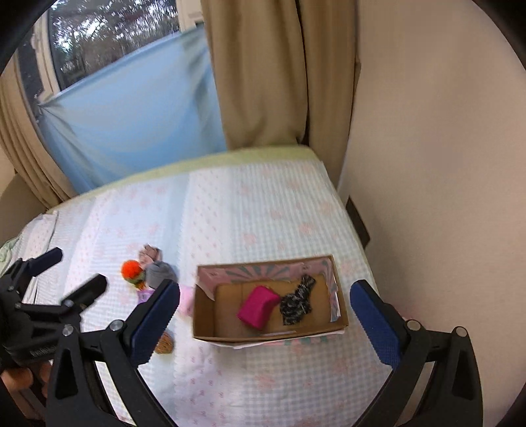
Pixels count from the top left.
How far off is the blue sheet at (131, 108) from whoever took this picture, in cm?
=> about 76.9cm
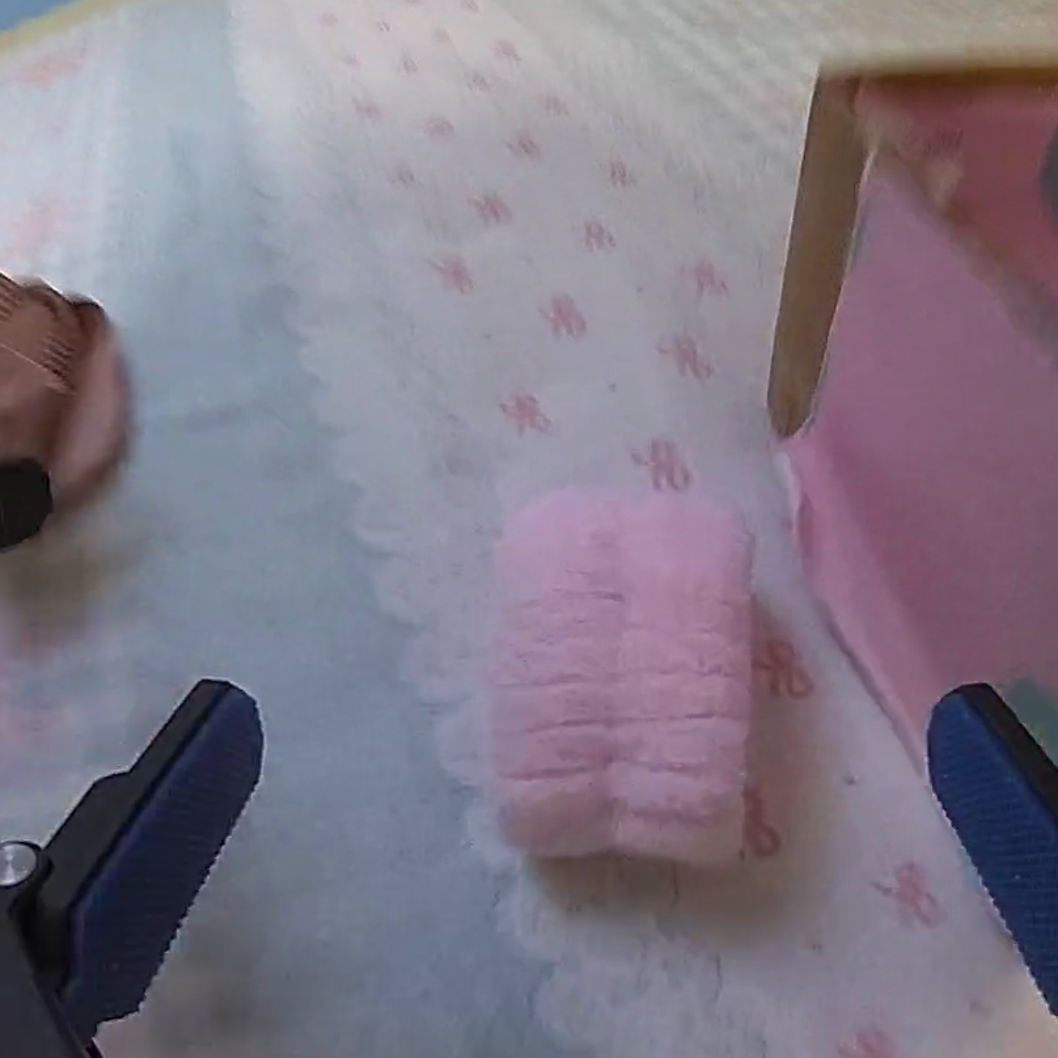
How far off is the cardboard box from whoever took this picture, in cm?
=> about 15.0cm
